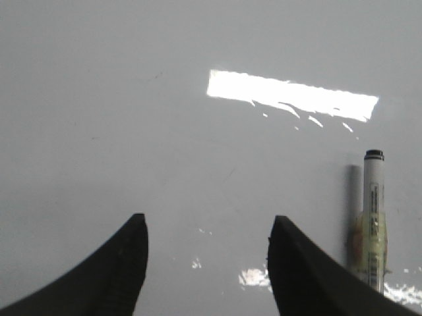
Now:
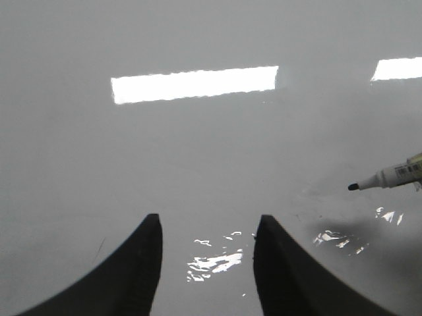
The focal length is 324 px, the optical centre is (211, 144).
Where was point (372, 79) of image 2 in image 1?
out of view
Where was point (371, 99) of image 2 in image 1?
out of view
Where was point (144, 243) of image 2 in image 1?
on the gripper
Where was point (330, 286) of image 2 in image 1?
on the gripper
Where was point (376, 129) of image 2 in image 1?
out of view
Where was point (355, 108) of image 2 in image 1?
out of view
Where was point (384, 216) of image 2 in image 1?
out of view
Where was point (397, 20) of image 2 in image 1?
out of view
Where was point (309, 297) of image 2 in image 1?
on the gripper
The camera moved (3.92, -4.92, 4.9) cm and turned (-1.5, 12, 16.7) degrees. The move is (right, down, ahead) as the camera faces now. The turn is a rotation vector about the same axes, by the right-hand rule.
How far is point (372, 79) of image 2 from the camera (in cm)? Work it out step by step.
Same point in image 1: out of view, so can't triangulate
Depth ≈ 32.3 cm
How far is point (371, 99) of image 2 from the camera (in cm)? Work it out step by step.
Same point in image 1: out of view, so can't triangulate
Depth ≈ 31.5 cm
